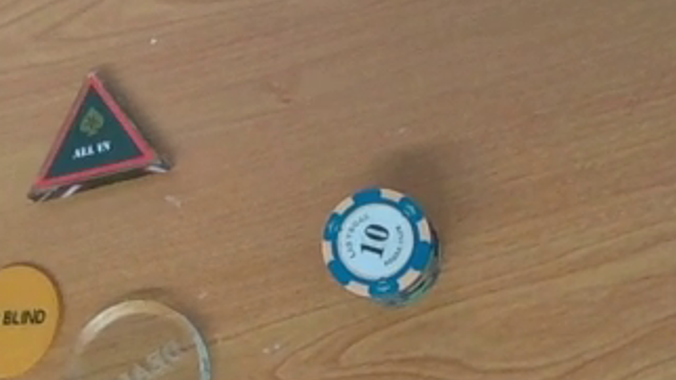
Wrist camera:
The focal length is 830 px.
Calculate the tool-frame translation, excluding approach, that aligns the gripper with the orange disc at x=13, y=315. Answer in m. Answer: The alignment correction needed for the orange disc at x=13, y=315 in the end effector's frame is 0.133 m to the left and 0.189 m down.
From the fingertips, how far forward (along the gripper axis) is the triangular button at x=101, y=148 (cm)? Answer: The triangular button at x=101, y=148 is 25.1 cm ahead.
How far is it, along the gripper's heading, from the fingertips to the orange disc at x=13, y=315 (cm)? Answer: 20.0 cm more.
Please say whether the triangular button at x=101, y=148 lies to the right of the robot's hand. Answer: No.
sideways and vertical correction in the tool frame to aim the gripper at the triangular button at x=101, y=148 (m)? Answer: It's 0.099 m to the left and 0.133 m down in the gripper's frame.
